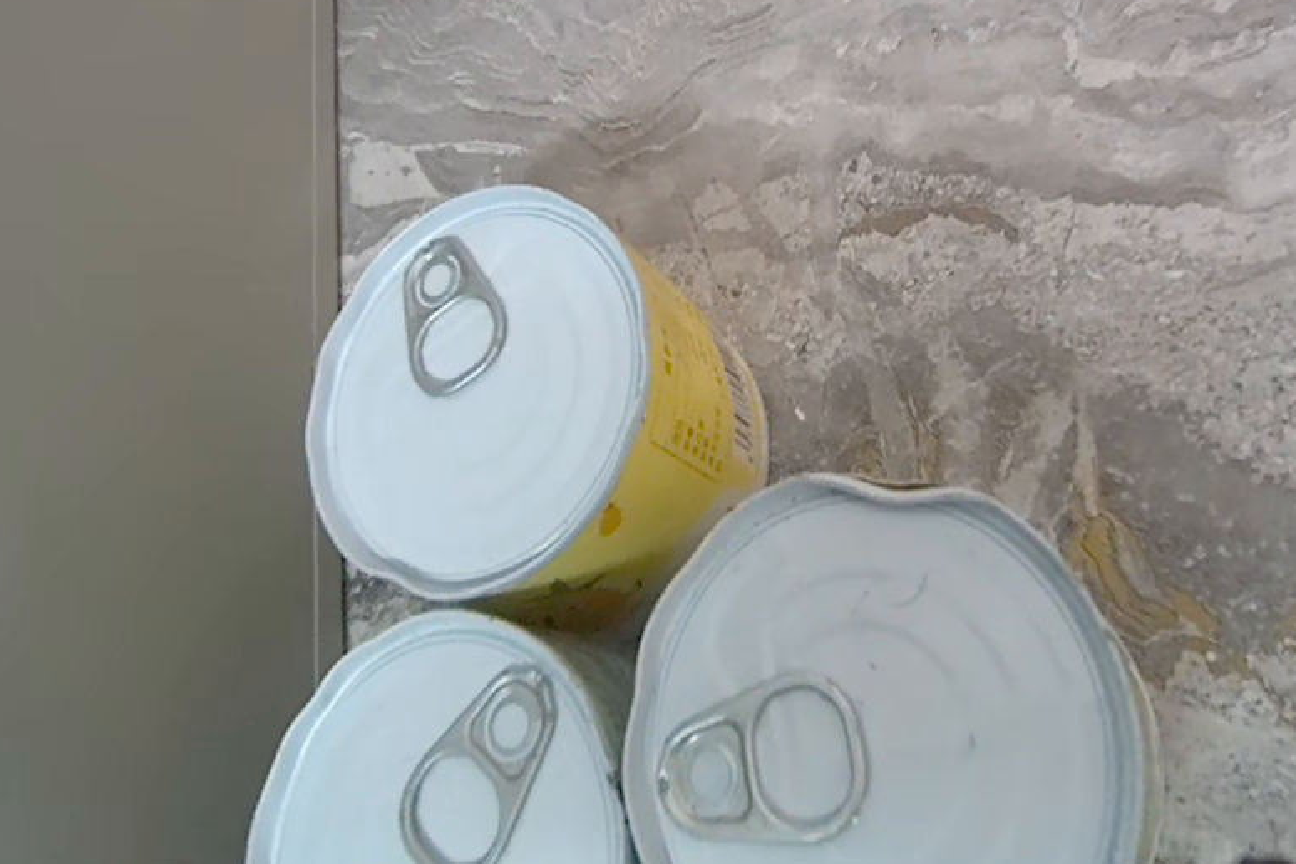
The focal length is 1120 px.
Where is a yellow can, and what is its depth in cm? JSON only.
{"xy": [494, 382], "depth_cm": 21.0}
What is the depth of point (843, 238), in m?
0.259
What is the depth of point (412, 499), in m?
0.208
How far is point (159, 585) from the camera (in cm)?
22.6
